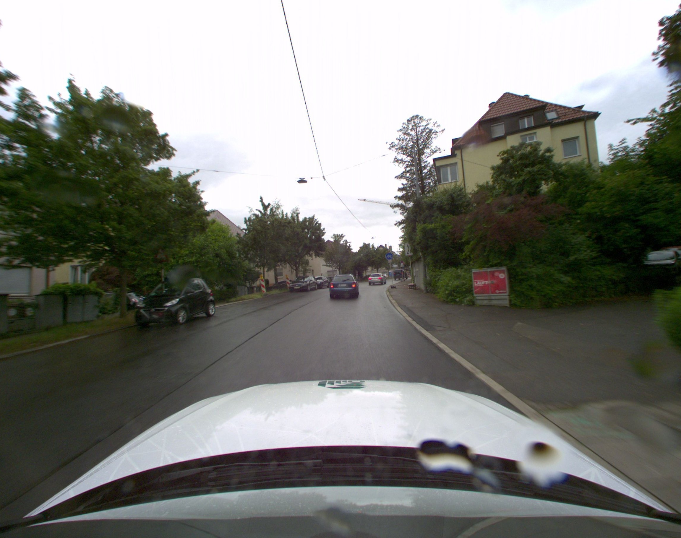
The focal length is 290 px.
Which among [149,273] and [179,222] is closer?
[179,222]

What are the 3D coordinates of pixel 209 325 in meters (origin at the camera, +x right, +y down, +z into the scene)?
(-4.15, 1.75, 8.99)

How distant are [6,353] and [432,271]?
1422cm

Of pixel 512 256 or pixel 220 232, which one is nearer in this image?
pixel 512 256

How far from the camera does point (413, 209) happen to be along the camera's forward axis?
1713cm

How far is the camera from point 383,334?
6.99 m

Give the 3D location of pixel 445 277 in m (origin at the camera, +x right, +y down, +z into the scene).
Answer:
(4.35, 0.34, 11.99)

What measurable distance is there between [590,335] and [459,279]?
5858 millimetres

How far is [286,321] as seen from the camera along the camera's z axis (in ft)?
30.0

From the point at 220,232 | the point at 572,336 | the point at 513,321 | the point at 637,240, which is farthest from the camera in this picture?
the point at 220,232

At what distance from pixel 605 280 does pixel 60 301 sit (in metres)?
22.1

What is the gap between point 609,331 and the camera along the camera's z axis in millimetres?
6071

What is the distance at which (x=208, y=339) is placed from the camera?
6959 millimetres

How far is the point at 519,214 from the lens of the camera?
9.48 meters

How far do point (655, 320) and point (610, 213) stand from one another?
10.2 m

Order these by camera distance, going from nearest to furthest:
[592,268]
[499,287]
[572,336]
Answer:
[572,336]
[499,287]
[592,268]

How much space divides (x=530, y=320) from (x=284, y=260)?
28263 mm

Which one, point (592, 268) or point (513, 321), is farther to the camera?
point (592, 268)

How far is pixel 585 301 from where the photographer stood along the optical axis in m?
10.5

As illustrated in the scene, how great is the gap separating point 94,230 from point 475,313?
12207 millimetres

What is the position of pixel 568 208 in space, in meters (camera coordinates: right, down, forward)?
(8.81, -2.30, 11.24)

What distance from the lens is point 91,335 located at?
7.93 meters

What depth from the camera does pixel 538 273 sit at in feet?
32.2
